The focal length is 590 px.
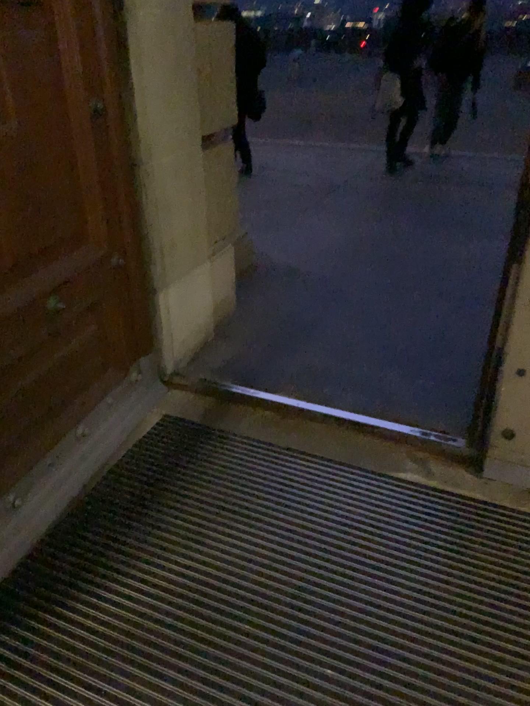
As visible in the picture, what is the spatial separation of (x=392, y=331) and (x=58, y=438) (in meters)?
1.91

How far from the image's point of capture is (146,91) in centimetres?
217

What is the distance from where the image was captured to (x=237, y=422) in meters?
2.50

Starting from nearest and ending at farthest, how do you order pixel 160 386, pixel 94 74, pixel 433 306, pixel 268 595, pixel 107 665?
pixel 107 665 → pixel 268 595 → pixel 94 74 → pixel 160 386 → pixel 433 306

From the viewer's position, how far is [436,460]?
2244 millimetres

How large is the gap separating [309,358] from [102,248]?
4.08 ft

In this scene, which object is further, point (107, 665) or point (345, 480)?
point (345, 480)

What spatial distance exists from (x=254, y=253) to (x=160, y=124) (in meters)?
2.10

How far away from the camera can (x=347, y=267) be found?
161 inches

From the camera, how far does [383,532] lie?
6.40 feet

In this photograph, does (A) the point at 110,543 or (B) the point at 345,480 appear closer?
(A) the point at 110,543

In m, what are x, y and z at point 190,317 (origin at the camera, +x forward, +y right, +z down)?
(2.82, -0.35, -0.14)

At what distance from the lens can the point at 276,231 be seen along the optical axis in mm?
4824

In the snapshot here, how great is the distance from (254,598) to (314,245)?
3203mm

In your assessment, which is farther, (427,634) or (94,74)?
(94,74)

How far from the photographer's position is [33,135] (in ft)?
5.49

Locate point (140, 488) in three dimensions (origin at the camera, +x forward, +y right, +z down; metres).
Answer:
(2.15, -0.45, 0.52)

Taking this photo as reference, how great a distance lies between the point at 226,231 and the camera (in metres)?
3.05

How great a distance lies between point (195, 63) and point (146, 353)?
1243mm

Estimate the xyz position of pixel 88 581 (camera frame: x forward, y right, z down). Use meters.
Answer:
(1.78, -0.53, 0.72)

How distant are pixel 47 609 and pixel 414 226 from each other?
4096mm

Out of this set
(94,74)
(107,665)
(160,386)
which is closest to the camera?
(107,665)

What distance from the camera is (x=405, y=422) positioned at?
241cm
